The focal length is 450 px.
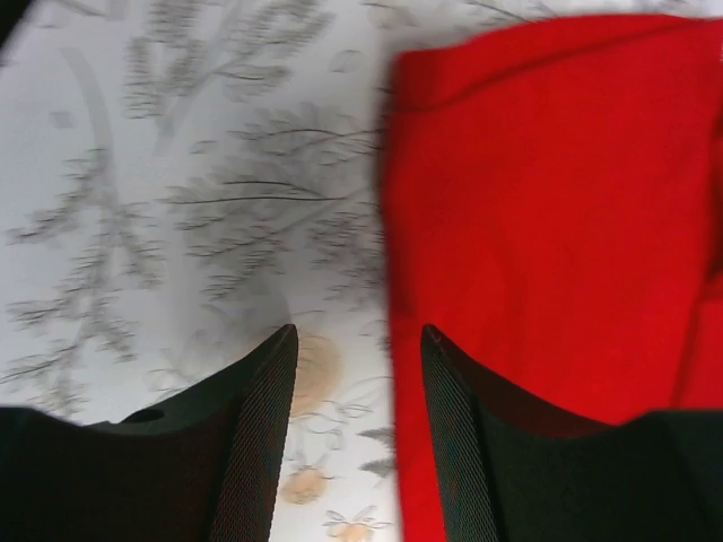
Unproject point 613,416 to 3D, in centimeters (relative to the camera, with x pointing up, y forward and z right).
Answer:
(-6.9, 21.8, 12.5)

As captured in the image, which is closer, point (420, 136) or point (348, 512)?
point (420, 136)

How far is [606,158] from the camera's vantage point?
16.0 centimetres

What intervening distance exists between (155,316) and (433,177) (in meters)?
0.10

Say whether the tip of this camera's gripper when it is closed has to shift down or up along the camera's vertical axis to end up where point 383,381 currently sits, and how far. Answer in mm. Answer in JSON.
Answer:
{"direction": "down", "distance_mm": 22}

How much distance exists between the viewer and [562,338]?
192 mm

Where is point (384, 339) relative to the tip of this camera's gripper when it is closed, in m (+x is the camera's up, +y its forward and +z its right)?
(-0.005, 0.019, 0.010)

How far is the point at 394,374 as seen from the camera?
17.4cm

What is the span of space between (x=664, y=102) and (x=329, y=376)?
0.16m

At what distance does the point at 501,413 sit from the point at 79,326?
0.12 m

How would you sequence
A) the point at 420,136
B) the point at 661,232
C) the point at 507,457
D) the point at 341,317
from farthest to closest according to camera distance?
the point at 661,232
the point at 341,317
the point at 420,136
the point at 507,457

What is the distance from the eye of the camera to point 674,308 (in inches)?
8.20

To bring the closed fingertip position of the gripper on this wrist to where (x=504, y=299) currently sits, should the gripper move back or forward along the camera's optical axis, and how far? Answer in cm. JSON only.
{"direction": "forward", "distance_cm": 2.3}

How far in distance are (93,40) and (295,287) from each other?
85mm

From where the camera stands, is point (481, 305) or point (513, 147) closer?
point (513, 147)

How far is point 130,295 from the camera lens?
13.2cm

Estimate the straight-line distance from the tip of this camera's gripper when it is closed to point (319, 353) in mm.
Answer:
21

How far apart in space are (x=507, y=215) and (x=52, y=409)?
0.534 ft

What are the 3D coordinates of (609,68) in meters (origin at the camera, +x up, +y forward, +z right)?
(0.070, 0.149, 0.084)

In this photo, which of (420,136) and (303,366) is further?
(303,366)

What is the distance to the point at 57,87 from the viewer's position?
0.352ft

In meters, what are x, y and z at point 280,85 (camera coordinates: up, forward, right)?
(0.053, 0.123, -0.023)

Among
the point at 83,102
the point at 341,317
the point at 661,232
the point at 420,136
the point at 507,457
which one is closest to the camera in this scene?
the point at 507,457

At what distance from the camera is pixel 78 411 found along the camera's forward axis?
0.14 m

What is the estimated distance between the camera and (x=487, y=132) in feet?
0.46

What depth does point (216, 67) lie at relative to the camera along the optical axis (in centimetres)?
11.6

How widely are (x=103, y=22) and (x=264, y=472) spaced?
0.11m
